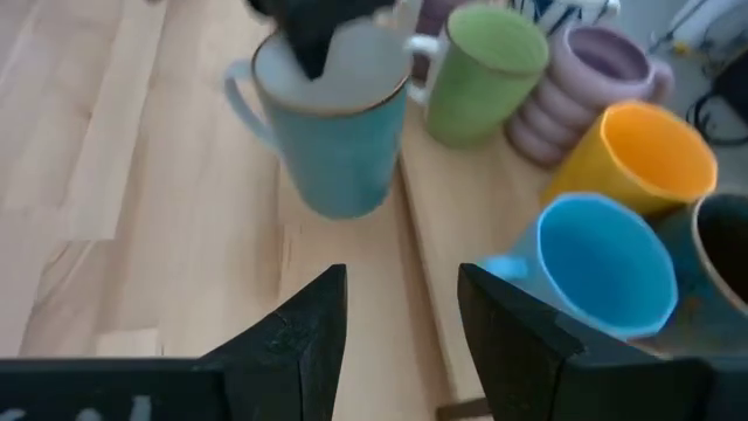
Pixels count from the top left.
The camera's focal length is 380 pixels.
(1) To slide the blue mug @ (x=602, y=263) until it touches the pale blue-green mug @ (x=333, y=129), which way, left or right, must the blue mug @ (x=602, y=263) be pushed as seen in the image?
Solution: left
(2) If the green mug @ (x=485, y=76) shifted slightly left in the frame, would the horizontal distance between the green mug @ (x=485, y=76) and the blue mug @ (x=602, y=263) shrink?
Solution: no
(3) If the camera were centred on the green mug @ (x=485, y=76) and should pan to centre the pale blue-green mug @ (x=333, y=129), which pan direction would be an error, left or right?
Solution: right
